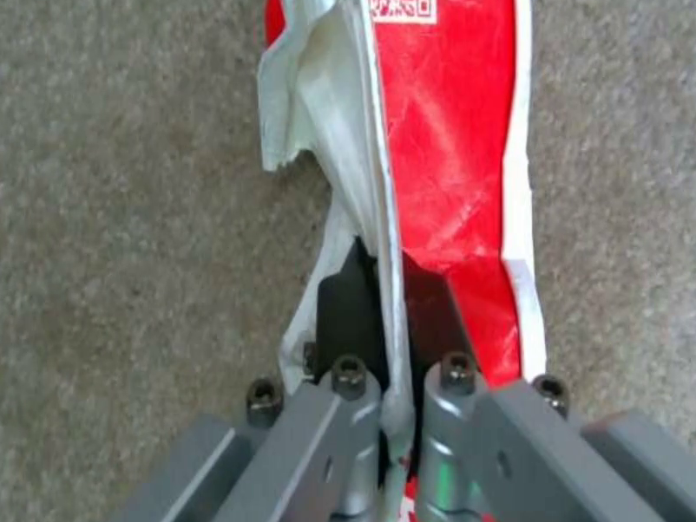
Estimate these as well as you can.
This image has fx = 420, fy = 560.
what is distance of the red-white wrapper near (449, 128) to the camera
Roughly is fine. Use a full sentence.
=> The red-white wrapper near (449, 128) appears at a camera distance of 13 cm.
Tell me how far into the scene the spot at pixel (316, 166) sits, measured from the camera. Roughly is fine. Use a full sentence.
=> The spot at pixel (316, 166) appears at a camera distance of 14 cm.
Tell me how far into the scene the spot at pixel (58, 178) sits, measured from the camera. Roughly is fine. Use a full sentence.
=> Measured from the camera, the spot at pixel (58, 178) is 15 cm away.
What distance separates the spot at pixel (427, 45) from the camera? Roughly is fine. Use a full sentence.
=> The estimated depth of the spot at pixel (427, 45) from the camera is 13 cm.
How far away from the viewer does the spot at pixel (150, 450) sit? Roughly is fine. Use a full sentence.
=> The spot at pixel (150, 450) sits 14 cm from the camera.
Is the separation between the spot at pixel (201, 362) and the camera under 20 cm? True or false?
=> True.
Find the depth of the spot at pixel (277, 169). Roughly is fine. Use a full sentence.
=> The distance between the lens and the spot at pixel (277, 169) is 14 cm.
